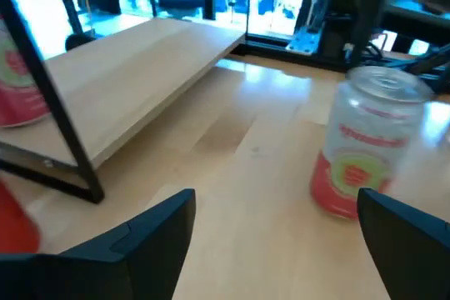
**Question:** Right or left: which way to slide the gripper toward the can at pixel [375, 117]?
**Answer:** right

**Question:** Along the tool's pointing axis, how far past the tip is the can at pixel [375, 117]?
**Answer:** about 0.081 meters

